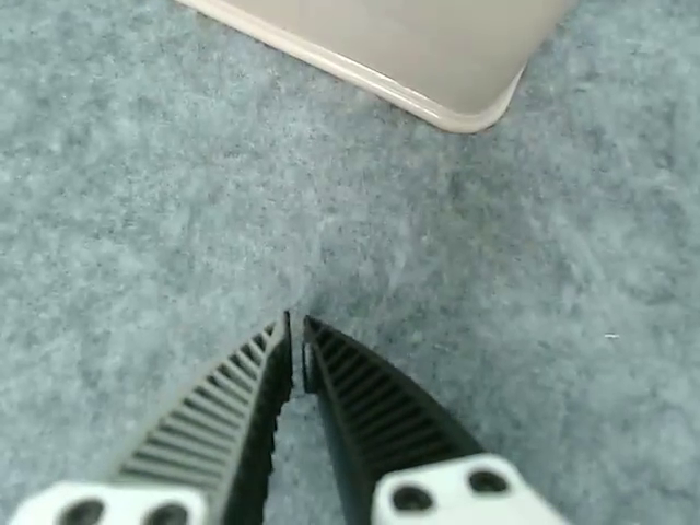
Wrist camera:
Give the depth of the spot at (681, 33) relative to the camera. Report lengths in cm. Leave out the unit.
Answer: 17.6
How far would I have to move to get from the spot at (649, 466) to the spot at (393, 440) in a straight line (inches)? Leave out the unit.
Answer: 4.6
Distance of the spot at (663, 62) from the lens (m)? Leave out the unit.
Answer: 0.174
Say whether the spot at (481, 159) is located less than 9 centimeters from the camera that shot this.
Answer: no
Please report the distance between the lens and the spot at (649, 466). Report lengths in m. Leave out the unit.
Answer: 0.157
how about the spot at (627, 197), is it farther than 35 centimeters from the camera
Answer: no
